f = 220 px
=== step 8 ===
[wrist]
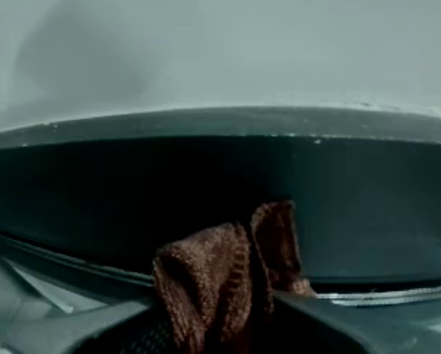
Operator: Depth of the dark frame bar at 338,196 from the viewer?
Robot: 8.0 cm or so.
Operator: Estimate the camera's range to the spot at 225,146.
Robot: Close to 7.9 cm.
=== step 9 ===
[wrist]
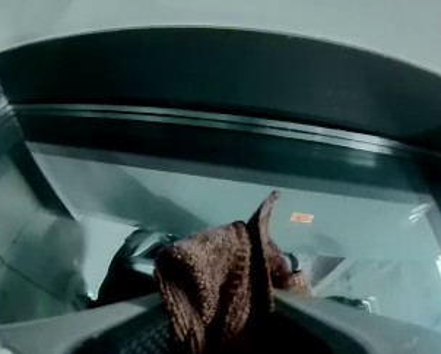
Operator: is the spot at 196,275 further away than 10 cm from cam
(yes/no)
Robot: No.
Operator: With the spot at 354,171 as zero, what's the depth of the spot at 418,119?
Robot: Something like -7.5 cm.
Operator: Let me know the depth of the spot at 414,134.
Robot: I'd say 23.4 cm.
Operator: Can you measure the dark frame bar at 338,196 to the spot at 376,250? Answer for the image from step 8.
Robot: About 4.4 cm.
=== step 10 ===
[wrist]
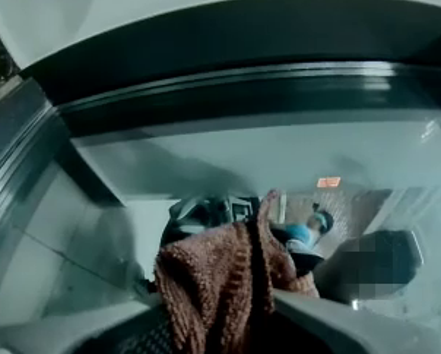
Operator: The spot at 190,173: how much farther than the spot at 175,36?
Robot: Approximately 26.4 cm.
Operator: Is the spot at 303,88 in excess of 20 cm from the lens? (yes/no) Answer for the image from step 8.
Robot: No.
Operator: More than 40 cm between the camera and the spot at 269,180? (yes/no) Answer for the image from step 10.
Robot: Yes.
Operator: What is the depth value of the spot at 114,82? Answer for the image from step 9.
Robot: The depth is 26.2 cm.
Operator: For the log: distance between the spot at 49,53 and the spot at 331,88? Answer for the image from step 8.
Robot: approx 15.9 cm
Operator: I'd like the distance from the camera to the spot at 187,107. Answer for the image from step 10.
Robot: I'd estimate 38.0 cm.
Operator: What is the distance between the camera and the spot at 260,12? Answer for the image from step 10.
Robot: I'd estimate 25.3 cm.
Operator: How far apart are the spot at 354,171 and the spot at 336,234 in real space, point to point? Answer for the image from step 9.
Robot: My estimate is 18.9 cm.
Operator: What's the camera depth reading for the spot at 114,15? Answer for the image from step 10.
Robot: Maybe 29.2 cm.
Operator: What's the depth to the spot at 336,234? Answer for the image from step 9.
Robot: 42.5 cm.
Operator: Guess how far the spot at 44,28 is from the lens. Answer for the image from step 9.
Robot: 24.7 cm or so.
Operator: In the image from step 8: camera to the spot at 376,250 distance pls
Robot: Depth: 9.3 cm.
